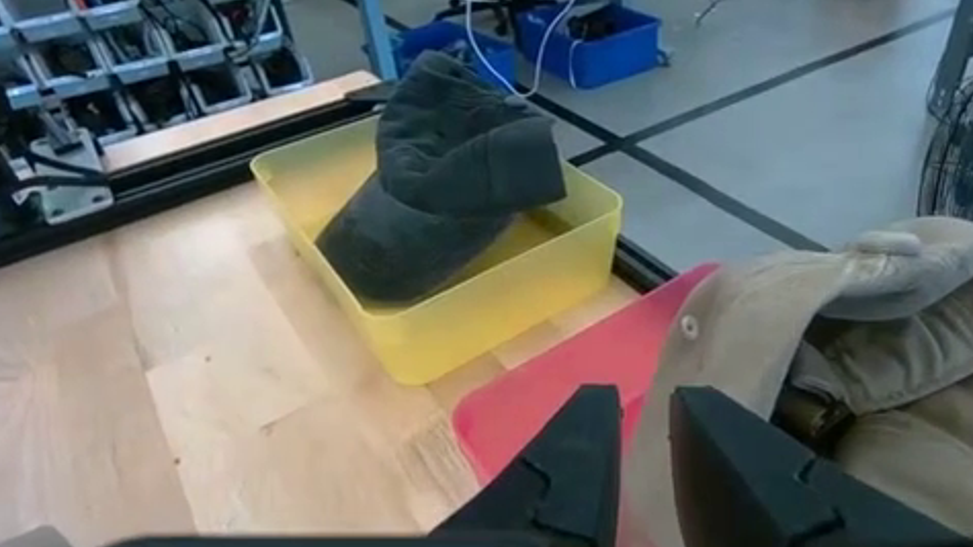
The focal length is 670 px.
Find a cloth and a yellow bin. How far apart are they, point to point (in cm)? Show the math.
Cloth: pixel (468, 166), depth ≈ 46.1 cm
Yellow bin: pixel (541, 271), depth ≈ 42.4 cm
Offset in the image plane ≈ 9.0 cm
Depth offset = 46.1 − 42.4 = 3.7 cm
Distance = √(offset in the image plane² + depth offset²) = √(9.0² + 3.7²) = 9.7 cm
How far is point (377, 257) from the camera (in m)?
0.46
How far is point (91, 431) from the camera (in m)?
0.41
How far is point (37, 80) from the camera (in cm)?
185.5
